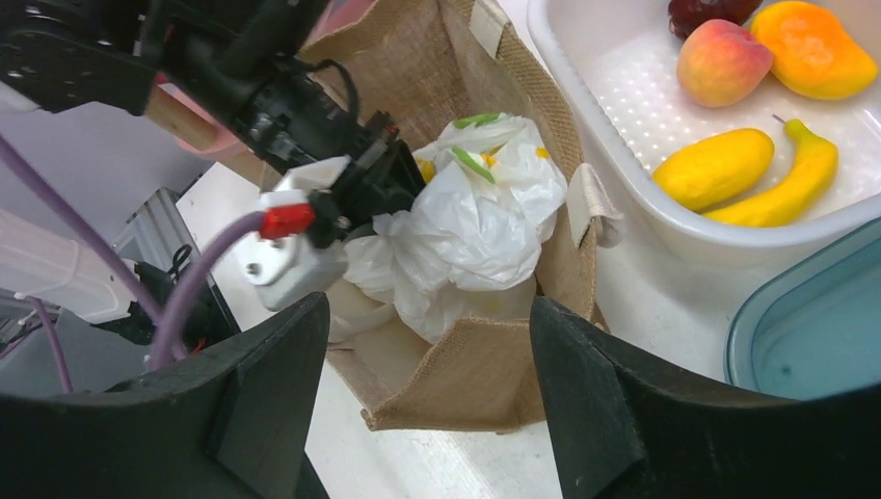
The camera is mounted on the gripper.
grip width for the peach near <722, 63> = 8.1 centimeters
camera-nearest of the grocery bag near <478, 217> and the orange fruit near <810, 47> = the grocery bag
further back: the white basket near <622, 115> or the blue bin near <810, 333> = the white basket
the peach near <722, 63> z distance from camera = 42.0 centimeters
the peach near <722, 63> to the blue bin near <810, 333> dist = 25.5 centimeters
